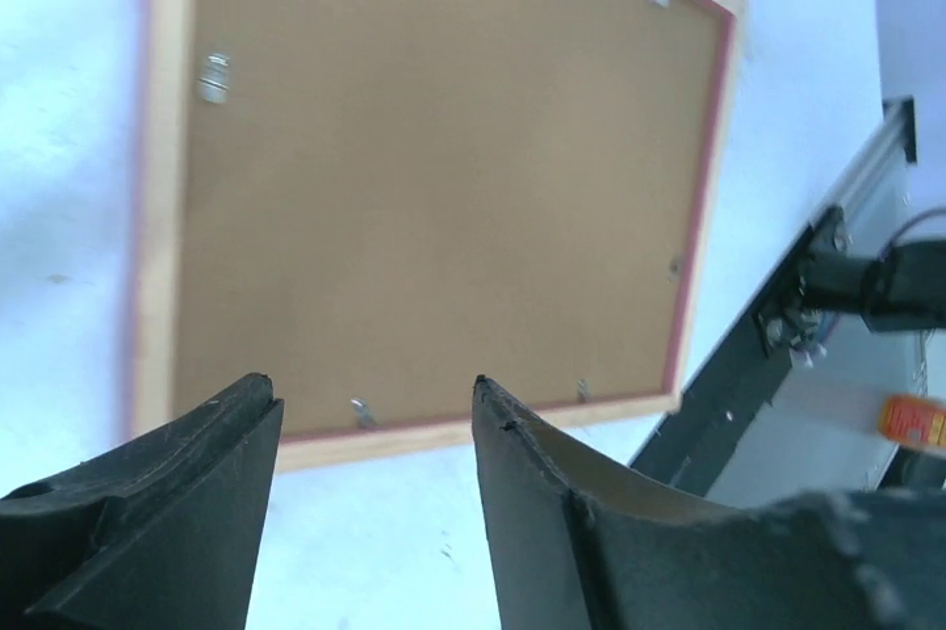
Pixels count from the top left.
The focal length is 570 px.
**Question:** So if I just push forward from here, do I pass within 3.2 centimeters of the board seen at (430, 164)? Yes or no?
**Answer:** no

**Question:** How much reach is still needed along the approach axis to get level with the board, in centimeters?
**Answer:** 19.5 centimeters

